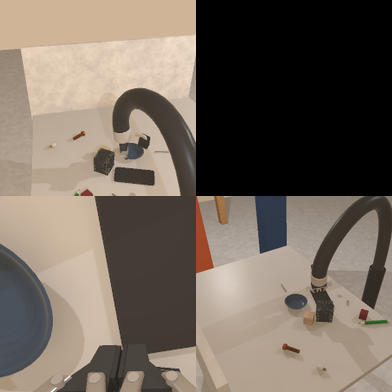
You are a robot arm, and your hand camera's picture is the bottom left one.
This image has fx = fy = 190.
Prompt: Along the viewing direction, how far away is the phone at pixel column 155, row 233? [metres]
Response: 0.133 m

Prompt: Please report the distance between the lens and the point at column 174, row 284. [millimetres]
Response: 141 mm

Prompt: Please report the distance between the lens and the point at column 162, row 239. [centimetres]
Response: 13.3 cm

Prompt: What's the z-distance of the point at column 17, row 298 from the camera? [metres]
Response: 0.169 m

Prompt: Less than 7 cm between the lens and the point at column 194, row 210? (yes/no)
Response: no

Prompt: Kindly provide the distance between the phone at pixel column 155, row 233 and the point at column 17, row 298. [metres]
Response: 0.113 m

